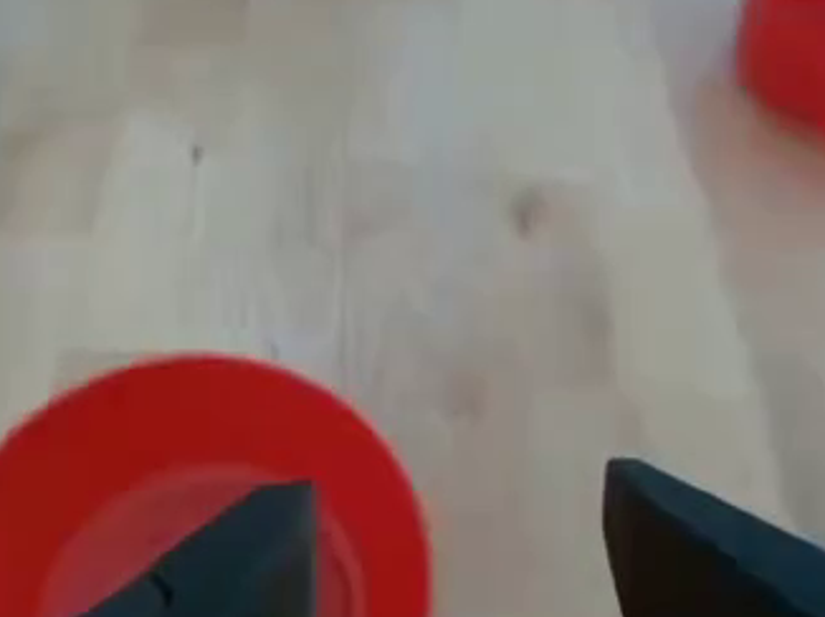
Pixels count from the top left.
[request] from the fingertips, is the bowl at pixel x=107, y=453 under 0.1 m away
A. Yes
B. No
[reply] B.
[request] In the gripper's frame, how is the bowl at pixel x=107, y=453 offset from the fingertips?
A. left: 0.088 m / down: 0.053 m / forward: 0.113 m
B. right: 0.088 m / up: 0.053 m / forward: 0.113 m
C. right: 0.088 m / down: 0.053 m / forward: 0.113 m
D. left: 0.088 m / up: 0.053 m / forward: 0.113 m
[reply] A.
